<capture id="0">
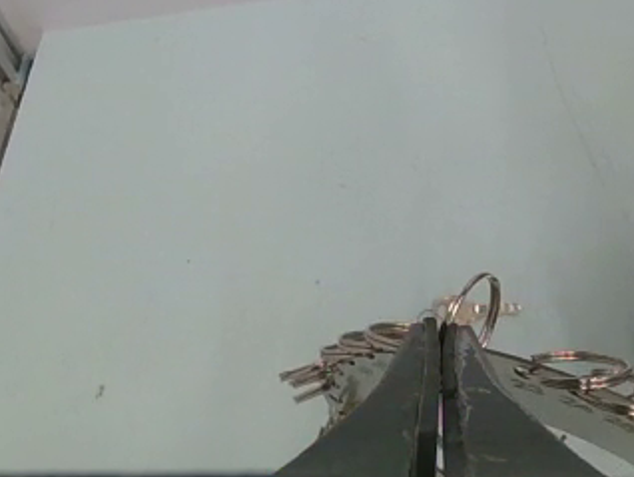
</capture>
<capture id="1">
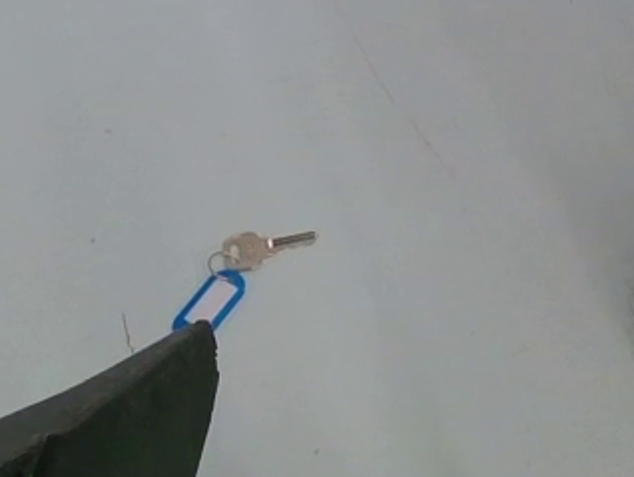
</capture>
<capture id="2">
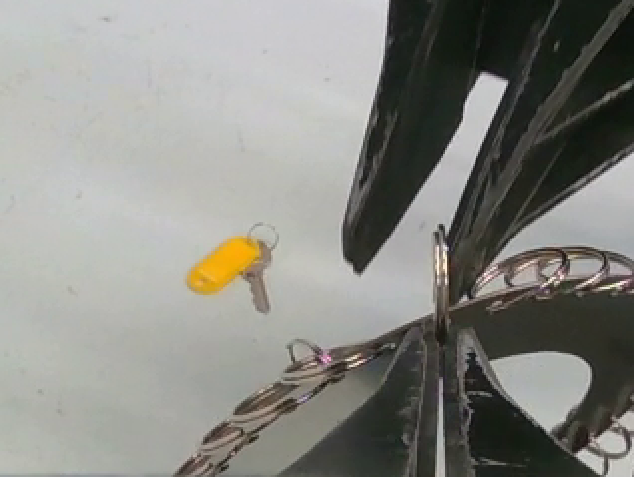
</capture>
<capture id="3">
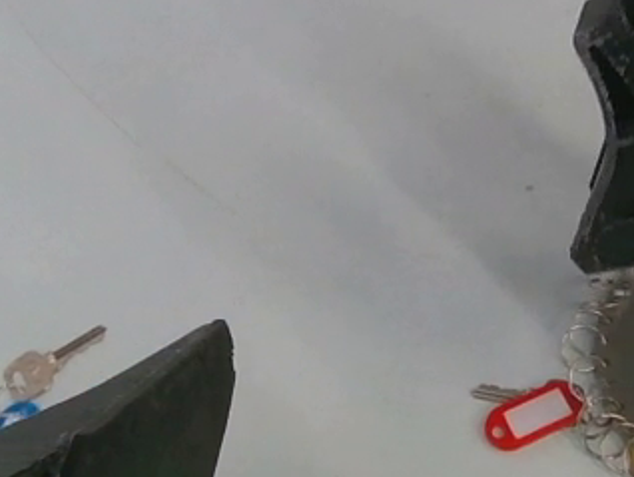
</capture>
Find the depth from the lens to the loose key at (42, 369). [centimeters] Approx. 41.5 cm
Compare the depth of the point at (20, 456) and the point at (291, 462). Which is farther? The point at (291, 462)
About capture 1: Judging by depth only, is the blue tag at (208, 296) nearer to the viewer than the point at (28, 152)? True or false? True
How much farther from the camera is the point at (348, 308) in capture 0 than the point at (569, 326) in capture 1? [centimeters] 7.5 cm
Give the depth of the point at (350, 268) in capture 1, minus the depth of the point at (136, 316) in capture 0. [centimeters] -7.0 cm
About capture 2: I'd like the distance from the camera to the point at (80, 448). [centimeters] Approx. 39.3 cm
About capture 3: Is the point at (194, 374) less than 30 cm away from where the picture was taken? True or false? True
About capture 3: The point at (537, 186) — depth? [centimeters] Approx. 41.2 cm
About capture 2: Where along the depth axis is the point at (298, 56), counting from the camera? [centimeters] Approx. 63.8 cm
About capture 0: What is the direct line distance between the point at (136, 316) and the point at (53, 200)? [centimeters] Approx. 13.6 cm
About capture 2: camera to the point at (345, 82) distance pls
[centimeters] Approx. 62.0 cm
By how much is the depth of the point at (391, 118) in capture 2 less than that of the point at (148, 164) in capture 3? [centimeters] 30.1 cm
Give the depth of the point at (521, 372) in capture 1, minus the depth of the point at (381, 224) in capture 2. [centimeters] 22.0 cm
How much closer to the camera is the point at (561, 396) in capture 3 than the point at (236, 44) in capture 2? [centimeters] 29.0 cm
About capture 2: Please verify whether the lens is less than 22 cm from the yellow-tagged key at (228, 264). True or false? False
